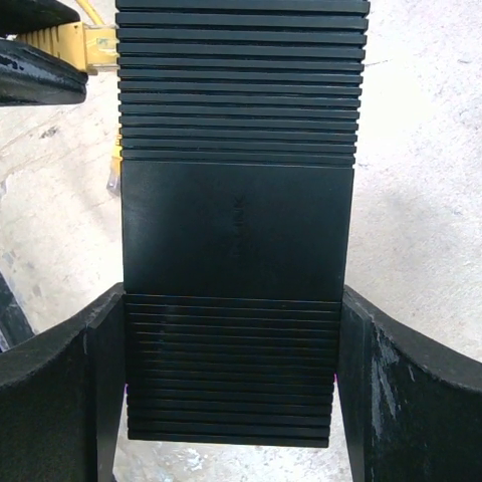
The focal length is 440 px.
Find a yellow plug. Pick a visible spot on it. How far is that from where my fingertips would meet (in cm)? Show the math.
Where the fingertips would meet: at (231, 324), depth ~ 14.8 cm
Yellow plug: at (76, 42), depth ~ 12.2 cm
Forward = object depth - fingertip depth = 12.2 - 14.8 = -2.6 cm
Right of the fingertips ~ -4.3 cm
Down from the fingertips ~ -8.4 cm
Total distance = sqrt(forward**2 + right**2 + down**2) = sqrt((-2.6)**2 + (-4.3)**2 + (-8.4)**2) = 9.8 cm
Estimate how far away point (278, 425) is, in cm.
14.0
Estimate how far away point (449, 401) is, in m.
0.08
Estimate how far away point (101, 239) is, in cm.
29.5
